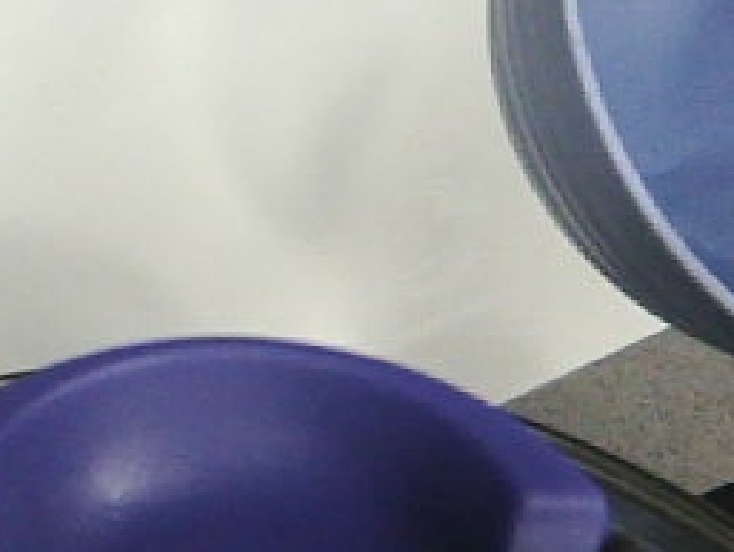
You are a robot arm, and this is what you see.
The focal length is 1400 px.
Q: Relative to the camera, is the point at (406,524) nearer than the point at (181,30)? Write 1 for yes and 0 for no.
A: 1
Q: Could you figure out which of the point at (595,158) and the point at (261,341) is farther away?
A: point at (595,158)
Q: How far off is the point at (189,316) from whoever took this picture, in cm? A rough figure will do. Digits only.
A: 45
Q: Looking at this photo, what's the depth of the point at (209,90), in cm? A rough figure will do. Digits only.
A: 42
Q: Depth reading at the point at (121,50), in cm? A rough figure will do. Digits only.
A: 39
